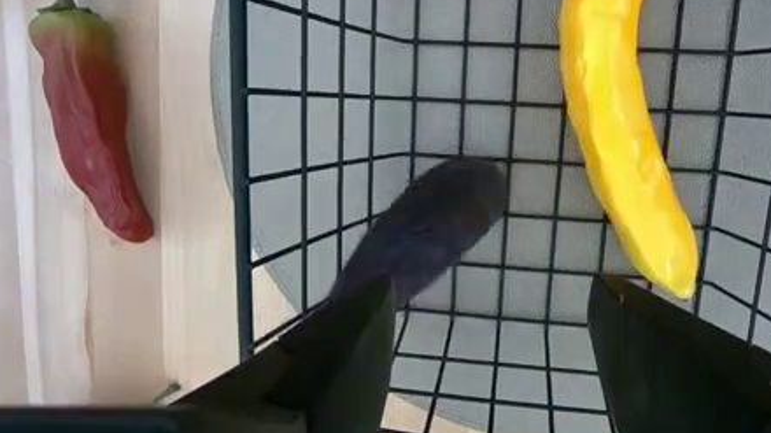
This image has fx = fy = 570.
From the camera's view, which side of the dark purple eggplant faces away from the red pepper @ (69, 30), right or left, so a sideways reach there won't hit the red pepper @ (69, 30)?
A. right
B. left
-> A
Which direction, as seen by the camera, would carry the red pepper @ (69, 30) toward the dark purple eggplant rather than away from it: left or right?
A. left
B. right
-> B
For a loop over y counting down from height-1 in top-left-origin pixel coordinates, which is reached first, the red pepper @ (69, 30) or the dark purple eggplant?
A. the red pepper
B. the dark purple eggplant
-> B
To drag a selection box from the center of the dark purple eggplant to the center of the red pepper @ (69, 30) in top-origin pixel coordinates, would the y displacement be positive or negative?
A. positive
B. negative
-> B
